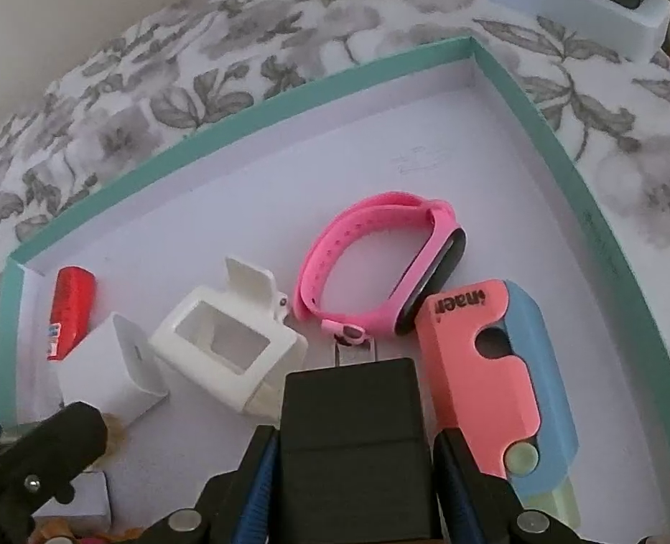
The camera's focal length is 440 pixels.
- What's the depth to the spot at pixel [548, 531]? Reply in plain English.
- Relative to the camera, the spot at pixel [548, 531] sits at a depth of 6 cm.
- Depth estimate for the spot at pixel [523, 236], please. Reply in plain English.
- Judging by eye, the spot at pixel [523, 236] is 16 cm from the camera.
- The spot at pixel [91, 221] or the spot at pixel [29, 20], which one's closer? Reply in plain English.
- In the comparison between the spot at pixel [29, 20] and the spot at pixel [91, 221], the closer to the camera is the spot at pixel [91, 221].
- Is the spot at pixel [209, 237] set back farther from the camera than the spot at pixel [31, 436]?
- yes
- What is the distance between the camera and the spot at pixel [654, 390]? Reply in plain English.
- Seen from the camera, the spot at pixel [654, 390] lies at a depth of 11 cm.
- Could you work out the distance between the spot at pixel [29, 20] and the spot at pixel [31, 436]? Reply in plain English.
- The vector from the spot at pixel [29, 20] to the spot at pixel [31, 436] has a length of 49 cm.
